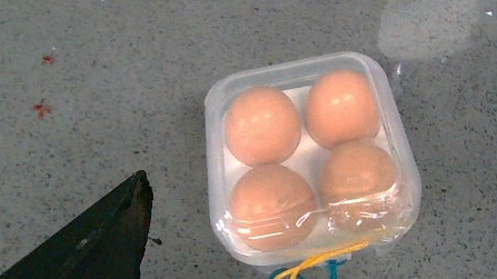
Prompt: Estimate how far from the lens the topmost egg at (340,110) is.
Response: 222 mm

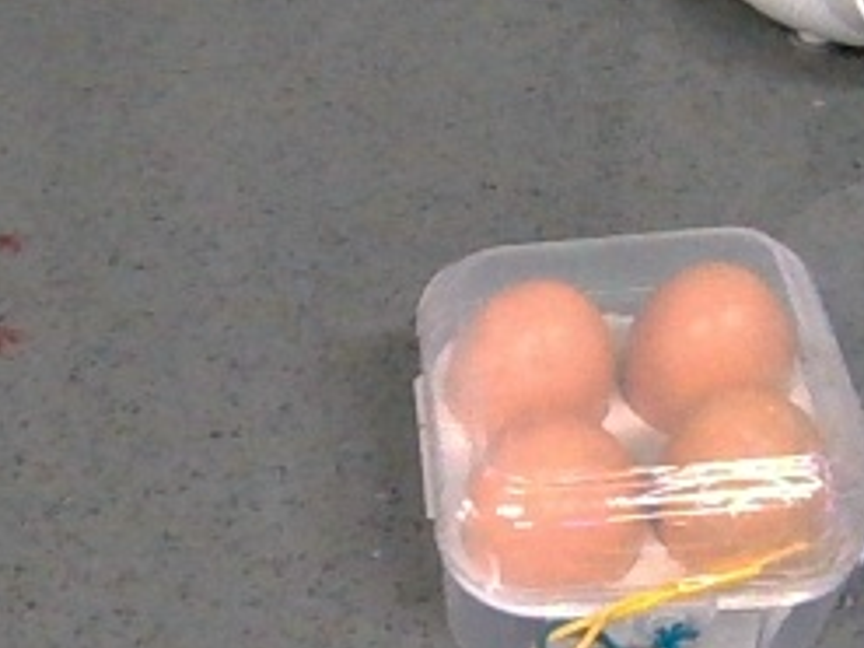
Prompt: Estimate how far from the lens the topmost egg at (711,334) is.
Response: 336 mm

